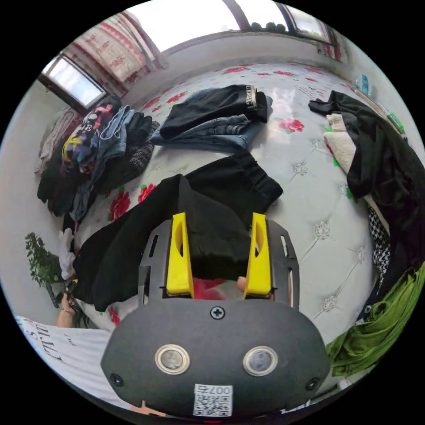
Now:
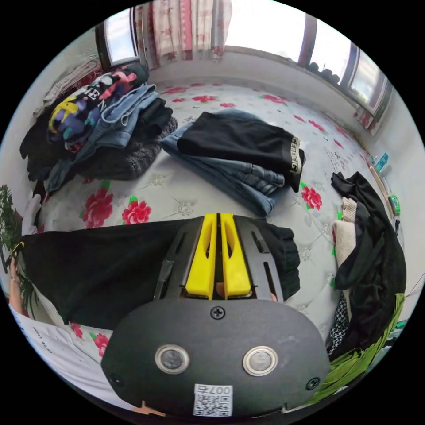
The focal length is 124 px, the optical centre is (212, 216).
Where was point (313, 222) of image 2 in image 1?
[300, 142]
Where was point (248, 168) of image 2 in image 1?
[214, 122]
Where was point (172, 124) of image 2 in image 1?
[155, 126]
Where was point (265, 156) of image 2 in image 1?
[224, 108]
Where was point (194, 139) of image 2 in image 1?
[171, 125]
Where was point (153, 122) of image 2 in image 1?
[140, 129]
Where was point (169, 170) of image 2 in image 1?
[164, 155]
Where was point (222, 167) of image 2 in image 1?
[196, 133]
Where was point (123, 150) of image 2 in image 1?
[124, 156]
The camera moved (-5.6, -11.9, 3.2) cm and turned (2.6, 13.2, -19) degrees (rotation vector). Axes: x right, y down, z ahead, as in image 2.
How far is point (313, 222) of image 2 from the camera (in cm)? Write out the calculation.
Match in image 1: (300, 142)
Lens distortion: too large to triangulate
Depth: about 26.1 cm
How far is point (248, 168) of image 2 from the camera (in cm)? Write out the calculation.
Match in image 1: (214, 122)
Lens distortion: too large to triangulate
Depth: about 24.2 cm
